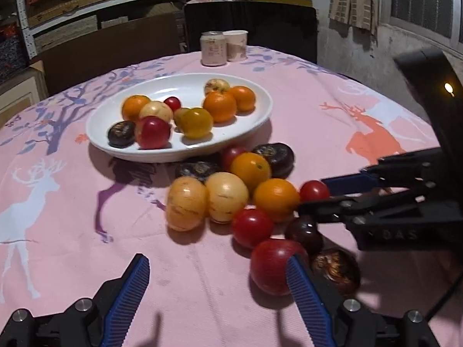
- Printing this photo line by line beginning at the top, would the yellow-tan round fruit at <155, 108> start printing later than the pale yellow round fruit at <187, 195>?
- no
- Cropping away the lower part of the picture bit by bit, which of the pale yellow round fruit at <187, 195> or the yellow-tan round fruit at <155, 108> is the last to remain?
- the yellow-tan round fruit
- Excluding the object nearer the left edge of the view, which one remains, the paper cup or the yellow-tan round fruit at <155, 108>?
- the paper cup
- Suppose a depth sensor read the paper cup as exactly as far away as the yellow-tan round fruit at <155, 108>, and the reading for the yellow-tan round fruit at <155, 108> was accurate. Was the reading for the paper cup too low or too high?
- too low
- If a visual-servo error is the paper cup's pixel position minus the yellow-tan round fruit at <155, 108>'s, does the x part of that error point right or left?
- right
